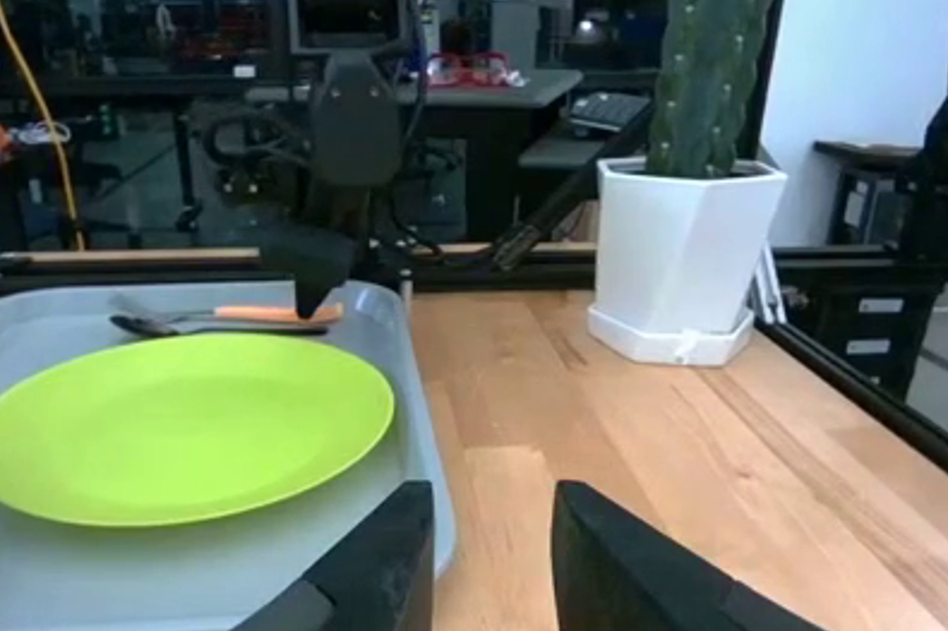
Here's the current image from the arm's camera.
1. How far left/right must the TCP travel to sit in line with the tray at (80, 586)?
Maybe 6.5 inches to the left.
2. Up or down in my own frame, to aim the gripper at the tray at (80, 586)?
In the gripper frame, the vertical direction toward the tray at (80, 586) is down.
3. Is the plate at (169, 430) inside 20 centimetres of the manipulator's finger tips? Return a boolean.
false
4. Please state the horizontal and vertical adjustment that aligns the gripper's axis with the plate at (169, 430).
It's 6.5 inches to the left and 5.4 inches down in the gripper's frame.
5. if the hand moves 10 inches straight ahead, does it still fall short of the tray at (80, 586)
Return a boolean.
false
